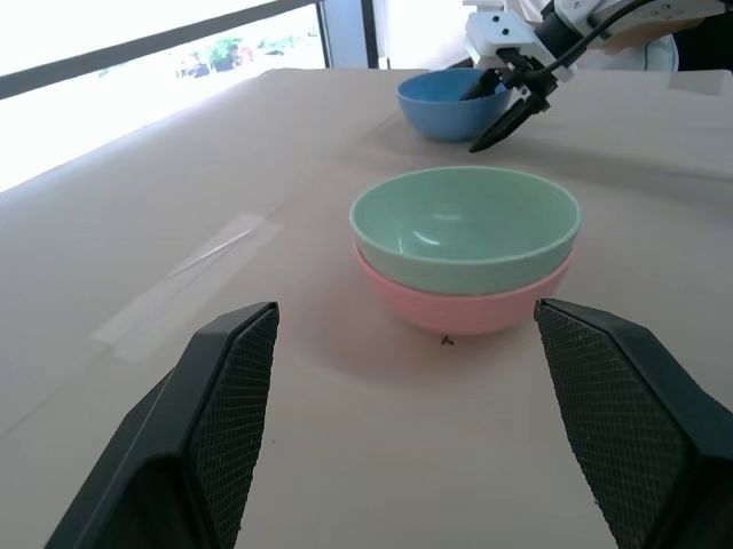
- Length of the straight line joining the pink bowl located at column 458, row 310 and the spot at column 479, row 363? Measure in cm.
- They're about 4.0 cm apart.
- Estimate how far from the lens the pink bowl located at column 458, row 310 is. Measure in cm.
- It's roughly 23.6 cm from the lens.
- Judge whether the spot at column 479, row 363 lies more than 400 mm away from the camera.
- no
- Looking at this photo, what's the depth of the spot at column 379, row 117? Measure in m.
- Maybe 0.588 m.
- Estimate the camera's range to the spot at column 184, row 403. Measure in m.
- Close to 0.063 m.
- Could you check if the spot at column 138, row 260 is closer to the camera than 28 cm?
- no
